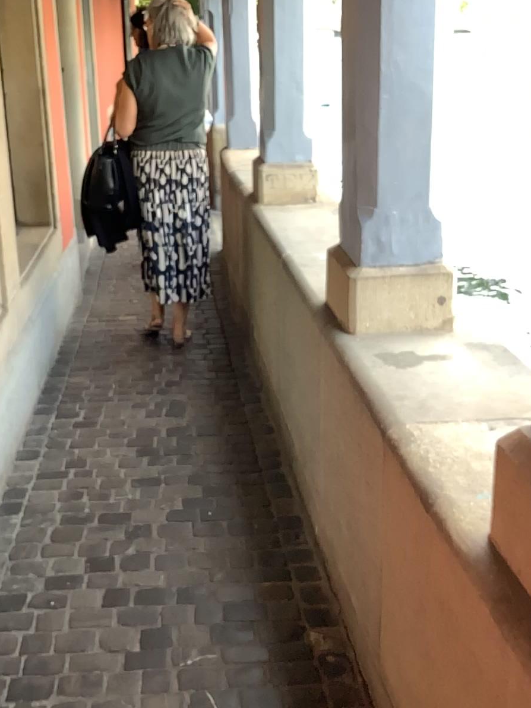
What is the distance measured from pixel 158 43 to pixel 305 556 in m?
2.57

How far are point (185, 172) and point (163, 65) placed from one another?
493 millimetres

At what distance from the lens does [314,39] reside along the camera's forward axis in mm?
4239

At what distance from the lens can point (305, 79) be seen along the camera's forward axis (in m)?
4.32

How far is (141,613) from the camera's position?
252cm

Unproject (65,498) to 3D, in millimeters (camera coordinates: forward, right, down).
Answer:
(3125, -657, 472)

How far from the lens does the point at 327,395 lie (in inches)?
98.3

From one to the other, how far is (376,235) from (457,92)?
41 centimetres

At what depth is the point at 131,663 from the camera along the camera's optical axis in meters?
2.32

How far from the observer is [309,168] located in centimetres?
436

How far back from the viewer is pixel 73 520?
9.79 feet

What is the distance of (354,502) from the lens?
223 cm

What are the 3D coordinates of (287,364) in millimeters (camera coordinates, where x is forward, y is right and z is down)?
(3261, 75, 35)

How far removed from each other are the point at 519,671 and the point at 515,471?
0.28 metres

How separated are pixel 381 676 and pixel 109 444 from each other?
1.69 metres

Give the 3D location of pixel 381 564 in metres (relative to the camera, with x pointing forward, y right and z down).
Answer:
(2.09, 0.25, 0.45)

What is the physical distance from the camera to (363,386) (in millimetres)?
2169
